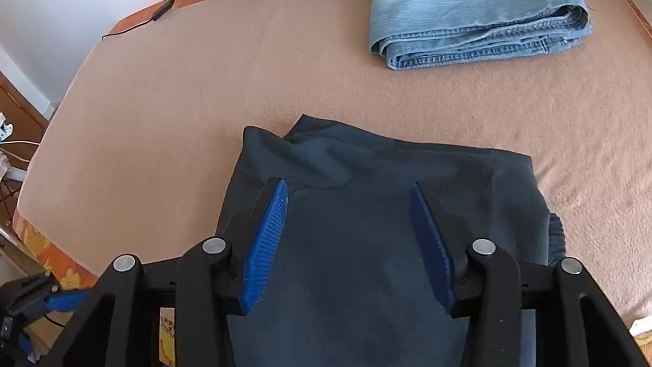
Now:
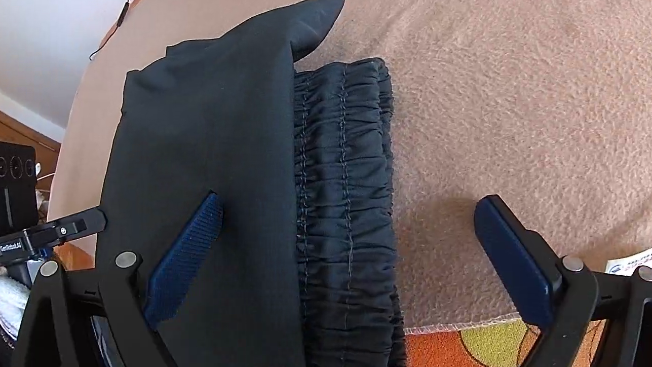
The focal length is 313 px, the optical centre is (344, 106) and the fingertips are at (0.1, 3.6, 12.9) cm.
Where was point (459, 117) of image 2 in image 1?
[575, 249]
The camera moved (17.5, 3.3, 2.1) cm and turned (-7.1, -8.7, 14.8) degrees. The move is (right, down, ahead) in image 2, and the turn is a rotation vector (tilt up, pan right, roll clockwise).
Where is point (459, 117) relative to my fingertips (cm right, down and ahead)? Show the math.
Same point in image 1: (575, 249)
Lens distortion: too large to triangulate
Estimated depth ≈ 13.2 cm
Right of the camera ≈ 5.1 cm
Down from the camera ≈ 0.5 cm
From the fingertips = (right, down, depth) - fingertips = (5.1, 0.5, 13.2) - (0.1, 3.6, 12.9) = (5.0, -3.1, 0.3) cm
Between the fingers? no
